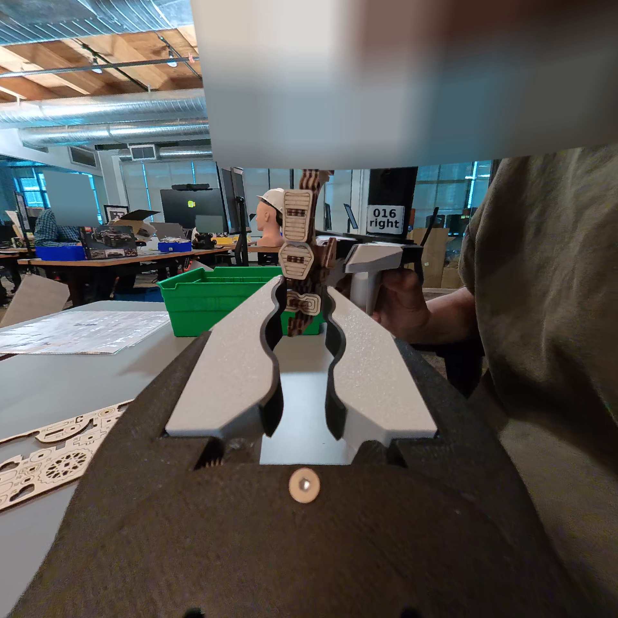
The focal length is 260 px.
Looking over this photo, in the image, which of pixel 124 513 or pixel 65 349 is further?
pixel 65 349

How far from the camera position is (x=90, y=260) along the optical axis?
1.992 m

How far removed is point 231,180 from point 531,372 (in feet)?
4.467

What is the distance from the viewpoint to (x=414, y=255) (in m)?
0.213

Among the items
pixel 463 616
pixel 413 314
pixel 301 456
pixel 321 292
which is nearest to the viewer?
pixel 463 616

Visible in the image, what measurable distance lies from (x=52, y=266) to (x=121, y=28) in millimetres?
2138

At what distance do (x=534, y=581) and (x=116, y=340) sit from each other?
21.97 inches

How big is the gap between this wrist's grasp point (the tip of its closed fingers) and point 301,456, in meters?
0.157

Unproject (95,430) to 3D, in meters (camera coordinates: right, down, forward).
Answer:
(-0.205, 0.116, 0.249)

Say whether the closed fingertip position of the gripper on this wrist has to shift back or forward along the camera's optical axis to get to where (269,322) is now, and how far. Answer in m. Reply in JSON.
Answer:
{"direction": "back", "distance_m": 0.051}

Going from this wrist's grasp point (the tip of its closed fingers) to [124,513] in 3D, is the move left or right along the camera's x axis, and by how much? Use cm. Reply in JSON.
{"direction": "left", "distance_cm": 3.5}

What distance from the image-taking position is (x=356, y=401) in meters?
0.071

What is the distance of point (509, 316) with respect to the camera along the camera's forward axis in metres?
0.226

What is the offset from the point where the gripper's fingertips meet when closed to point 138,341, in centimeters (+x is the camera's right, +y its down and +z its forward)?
(-29.8, 7.0, 30.1)

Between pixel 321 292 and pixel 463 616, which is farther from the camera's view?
pixel 321 292

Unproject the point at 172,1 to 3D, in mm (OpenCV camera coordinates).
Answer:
(-1052, -2361, 1992)

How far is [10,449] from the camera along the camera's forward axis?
229 mm

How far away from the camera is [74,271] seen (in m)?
2.068

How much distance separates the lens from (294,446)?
0.232 meters

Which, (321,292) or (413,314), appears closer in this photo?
(321,292)

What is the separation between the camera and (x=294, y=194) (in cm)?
12.0

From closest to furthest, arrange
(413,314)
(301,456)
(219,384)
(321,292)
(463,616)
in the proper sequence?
1. (463,616)
2. (219,384)
3. (321,292)
4. (301,456)
5. (413,314)

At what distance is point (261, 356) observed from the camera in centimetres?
8.5

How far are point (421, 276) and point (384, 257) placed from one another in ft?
0.306

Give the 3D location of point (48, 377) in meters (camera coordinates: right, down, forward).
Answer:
(-0.346, 0.090, 0.345)

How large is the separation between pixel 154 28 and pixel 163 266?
79.88 inches

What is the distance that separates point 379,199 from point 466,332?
20.9cm
